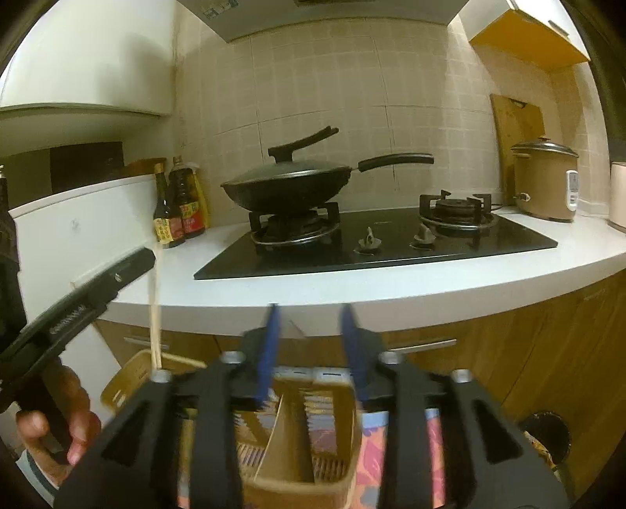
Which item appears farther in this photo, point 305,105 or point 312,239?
point 305,105

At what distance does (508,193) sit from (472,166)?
0.187 metres

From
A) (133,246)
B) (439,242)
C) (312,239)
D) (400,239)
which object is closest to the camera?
(439,242)

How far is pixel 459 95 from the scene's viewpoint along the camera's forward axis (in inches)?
24.48

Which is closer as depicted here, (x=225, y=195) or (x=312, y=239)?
(x=312, y=239)

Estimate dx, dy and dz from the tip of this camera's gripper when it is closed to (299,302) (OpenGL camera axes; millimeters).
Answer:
(-18, -22, -163)

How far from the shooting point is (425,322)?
27.6cm

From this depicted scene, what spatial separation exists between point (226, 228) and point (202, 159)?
0.304m

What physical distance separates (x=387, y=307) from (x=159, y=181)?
73.6 cm

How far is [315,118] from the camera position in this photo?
73.1 cm

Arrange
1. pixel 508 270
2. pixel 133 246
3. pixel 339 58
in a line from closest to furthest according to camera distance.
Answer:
1. pixel 508 270
2. pixel 133 246
3. pixel 339 58

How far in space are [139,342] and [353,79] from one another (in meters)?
0.975

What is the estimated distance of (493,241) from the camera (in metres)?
0.364

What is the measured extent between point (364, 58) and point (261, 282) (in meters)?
0.826

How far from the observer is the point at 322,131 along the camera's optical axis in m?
0.475

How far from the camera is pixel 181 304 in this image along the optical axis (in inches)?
12.43

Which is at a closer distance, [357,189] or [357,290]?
[357,290]

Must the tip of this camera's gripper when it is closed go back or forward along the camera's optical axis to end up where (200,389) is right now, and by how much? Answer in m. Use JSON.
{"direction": "back", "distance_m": 0.068}

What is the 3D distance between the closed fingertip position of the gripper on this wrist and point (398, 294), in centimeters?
17.9

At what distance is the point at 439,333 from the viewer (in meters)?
0.290

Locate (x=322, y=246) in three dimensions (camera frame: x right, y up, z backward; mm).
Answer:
(20, 15, -460)

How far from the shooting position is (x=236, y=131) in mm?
769

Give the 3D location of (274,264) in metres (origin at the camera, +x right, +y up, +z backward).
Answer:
(-0.065, -0.017, -0.410)

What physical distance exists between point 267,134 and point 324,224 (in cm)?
45.0

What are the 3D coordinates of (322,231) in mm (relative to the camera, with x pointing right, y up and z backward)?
(23, 52, -535)

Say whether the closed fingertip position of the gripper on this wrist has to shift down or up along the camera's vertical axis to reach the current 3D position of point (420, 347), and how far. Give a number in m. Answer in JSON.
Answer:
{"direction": "down", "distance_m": 0.095}

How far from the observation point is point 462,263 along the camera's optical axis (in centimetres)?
31.8
